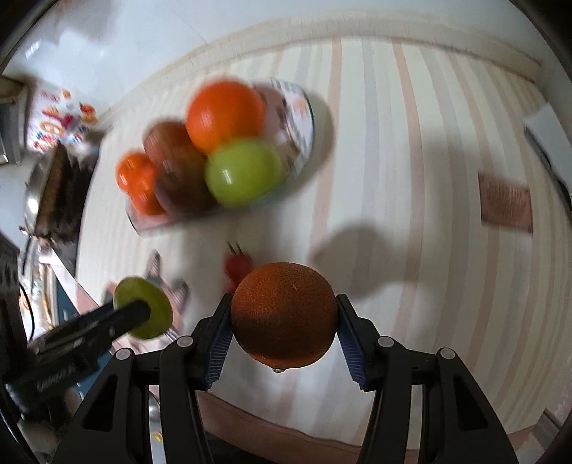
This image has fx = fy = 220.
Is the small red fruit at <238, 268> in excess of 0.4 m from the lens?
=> no
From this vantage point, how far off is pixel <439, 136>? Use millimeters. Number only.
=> 145
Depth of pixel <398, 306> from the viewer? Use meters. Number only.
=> 0.145
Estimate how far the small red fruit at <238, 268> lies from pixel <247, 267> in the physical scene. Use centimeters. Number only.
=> 0.8
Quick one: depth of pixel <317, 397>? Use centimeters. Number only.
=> 15.4
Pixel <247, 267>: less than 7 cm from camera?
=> no
